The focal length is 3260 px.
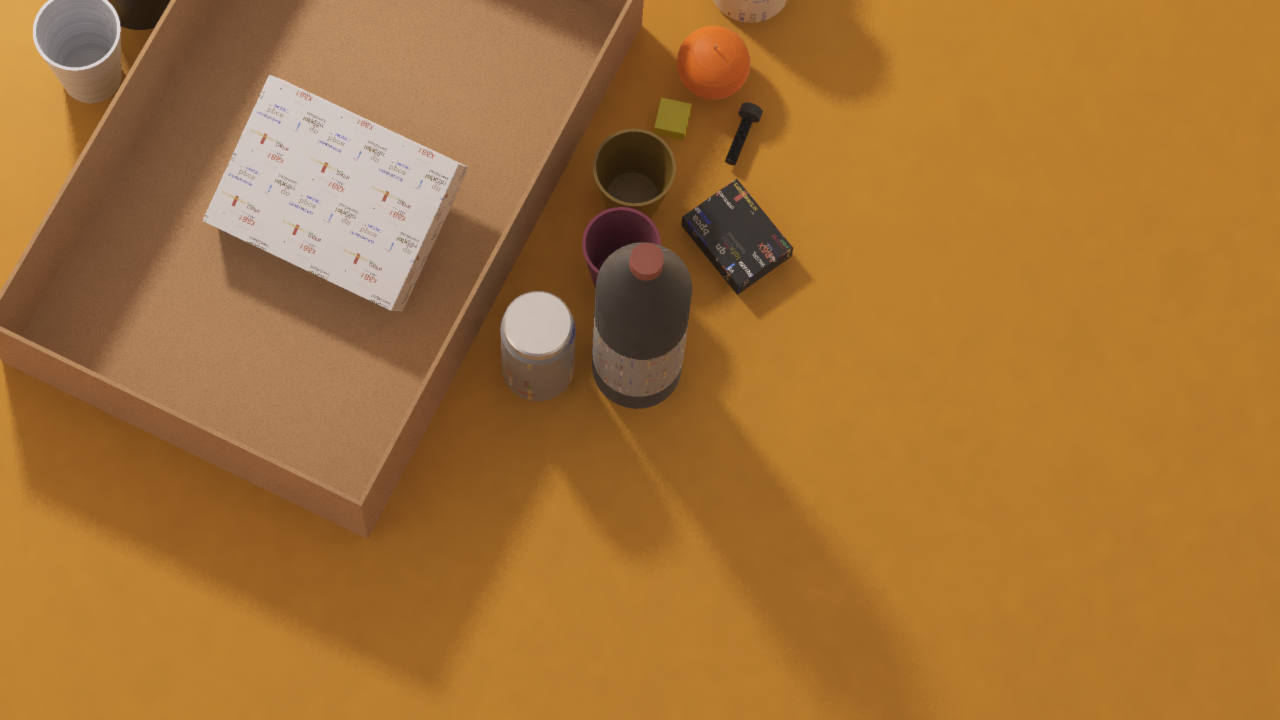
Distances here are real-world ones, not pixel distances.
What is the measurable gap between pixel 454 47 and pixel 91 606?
0.669 metres

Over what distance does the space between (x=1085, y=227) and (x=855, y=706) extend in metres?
0.542

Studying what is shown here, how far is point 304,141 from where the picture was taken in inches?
124.15

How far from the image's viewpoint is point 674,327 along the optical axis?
116.99 inches

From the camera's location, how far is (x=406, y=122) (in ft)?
10.693

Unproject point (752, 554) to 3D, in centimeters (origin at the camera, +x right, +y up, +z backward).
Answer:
(10.8, -18.7, -313.6)

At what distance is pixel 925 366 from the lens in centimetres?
319.9

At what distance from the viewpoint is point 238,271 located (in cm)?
320.6

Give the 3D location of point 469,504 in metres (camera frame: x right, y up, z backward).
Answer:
(-0.164, -0.139, -3.143)

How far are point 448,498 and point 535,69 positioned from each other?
1.490 feet

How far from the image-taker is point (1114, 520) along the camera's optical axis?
315.7 centimetres

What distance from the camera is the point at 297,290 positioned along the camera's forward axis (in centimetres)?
320.1

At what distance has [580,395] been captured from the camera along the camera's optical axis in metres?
3.180

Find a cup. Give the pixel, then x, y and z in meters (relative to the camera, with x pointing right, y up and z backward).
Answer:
(81,46), at (-0.559, 0.314, -3.262)

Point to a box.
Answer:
(737,236)

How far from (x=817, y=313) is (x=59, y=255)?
0.743 metres
